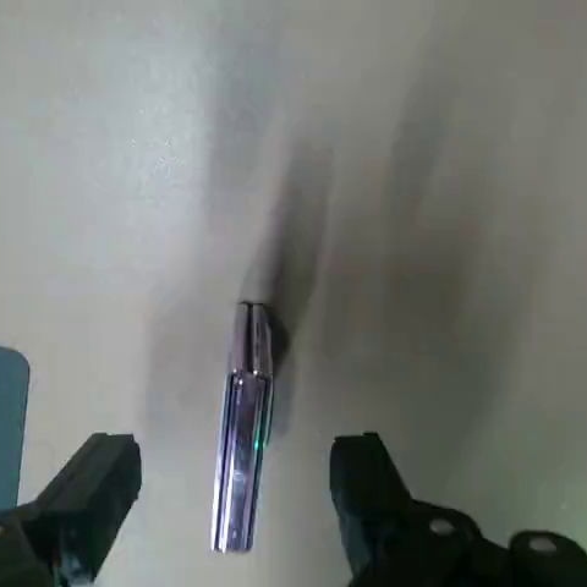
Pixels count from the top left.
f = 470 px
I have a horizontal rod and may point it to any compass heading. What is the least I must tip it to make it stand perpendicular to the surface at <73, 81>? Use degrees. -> 90 degrees
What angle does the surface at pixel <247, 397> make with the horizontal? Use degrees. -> 5 degrees
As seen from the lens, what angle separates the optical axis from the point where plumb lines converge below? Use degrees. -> 16 degrees
